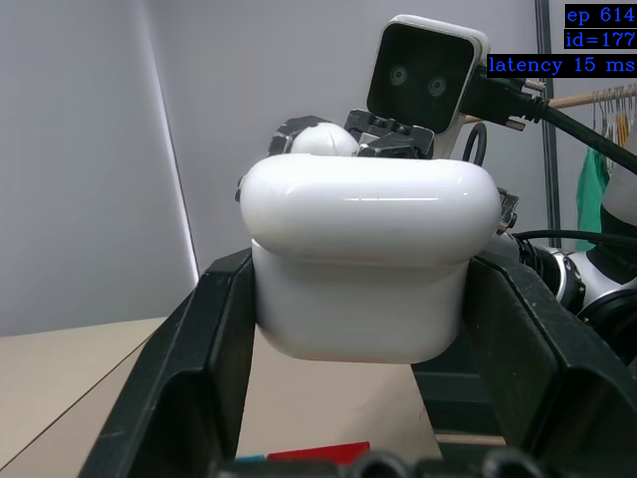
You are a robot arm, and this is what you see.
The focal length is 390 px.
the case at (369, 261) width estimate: 1.8 inches
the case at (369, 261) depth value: 3.1 inches
